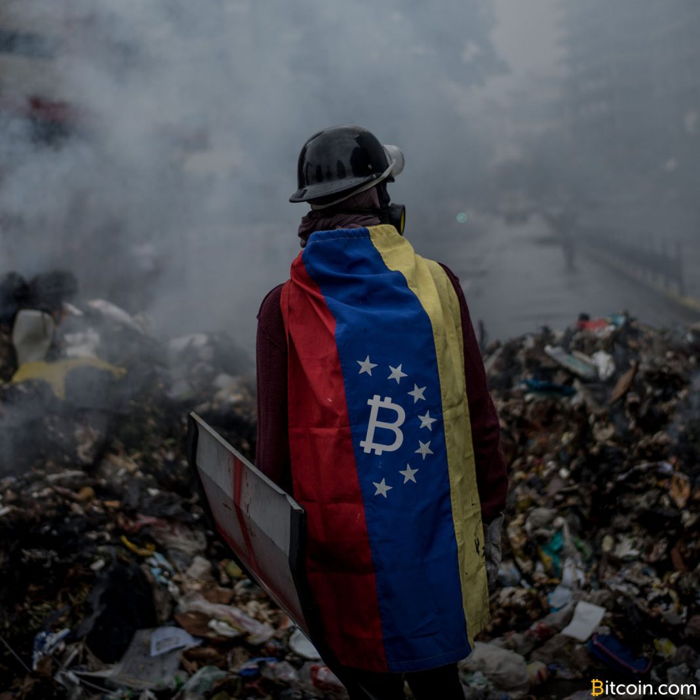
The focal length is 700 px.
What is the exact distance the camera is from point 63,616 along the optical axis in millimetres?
2998

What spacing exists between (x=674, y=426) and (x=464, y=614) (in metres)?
3.02

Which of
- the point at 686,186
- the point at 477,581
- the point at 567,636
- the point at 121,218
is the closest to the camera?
the point at 477,581

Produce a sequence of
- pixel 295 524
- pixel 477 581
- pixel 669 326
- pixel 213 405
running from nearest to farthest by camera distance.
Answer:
pixel 295 524 → pixel 477 581 → pixel 213 405 → pixel 669 326

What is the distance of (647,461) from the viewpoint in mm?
3859

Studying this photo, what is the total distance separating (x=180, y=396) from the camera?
18.2 ft

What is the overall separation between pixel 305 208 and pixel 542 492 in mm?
7444

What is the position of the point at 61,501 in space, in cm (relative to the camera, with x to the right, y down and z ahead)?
(-156, 82, 380)

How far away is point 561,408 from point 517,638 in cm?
213

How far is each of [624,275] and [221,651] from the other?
15091 mm

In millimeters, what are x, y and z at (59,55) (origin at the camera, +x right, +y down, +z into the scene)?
(-2954, -2994, 7109)

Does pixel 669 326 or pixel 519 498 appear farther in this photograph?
pixel 669 326

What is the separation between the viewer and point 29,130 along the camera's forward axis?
677 centimetres

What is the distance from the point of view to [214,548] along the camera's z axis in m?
3.82

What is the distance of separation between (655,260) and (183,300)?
32.9ft

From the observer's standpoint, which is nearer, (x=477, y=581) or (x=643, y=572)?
(x=477, y=581)

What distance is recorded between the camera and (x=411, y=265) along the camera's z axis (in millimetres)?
1552

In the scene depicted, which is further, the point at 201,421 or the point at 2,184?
the point at 2,184

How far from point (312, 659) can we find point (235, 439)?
222 cm

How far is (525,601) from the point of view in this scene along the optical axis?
3193 millimetres

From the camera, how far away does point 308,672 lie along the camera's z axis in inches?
106

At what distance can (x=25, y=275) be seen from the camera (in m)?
6.30

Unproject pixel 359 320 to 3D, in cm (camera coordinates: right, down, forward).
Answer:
(2, -6, 145)
